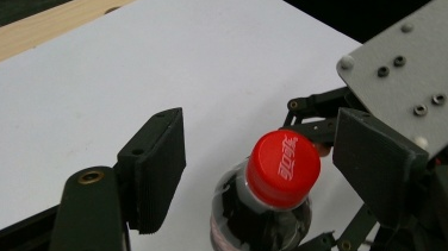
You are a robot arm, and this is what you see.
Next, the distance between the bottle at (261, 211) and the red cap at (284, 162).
Close to 33 millimetres.
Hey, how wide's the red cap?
Around 31 millimetres across.
